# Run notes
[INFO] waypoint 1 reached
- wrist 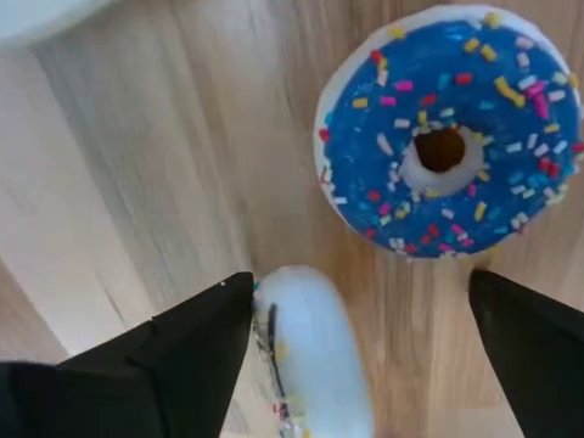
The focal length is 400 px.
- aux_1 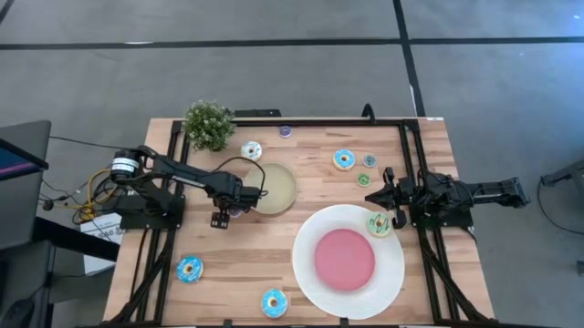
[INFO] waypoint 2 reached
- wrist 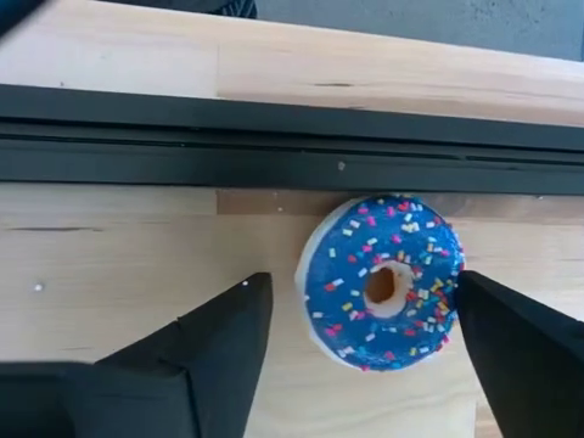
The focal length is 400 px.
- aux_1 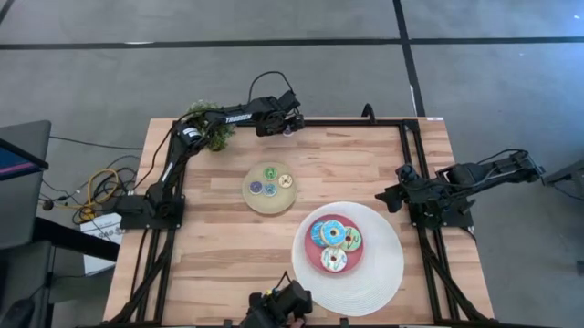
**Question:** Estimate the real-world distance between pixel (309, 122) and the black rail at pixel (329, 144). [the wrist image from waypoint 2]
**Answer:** 0.008 m

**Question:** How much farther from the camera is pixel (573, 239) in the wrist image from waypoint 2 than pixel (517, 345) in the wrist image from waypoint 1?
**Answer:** 0.045 m

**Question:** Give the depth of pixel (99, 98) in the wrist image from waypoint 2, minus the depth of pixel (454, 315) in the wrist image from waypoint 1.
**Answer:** -0.024 m

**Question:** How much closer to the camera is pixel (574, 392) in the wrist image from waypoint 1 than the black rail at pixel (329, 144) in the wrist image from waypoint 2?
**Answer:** 0.033 m

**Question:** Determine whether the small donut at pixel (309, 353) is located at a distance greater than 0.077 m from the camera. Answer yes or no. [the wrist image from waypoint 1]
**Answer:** yes

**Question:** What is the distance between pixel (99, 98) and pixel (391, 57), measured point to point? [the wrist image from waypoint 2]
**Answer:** 0.076 m

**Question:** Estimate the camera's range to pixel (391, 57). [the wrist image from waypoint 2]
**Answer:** 0.112 m

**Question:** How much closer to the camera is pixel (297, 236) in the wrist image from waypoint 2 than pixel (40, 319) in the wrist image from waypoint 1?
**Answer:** 0.032 m

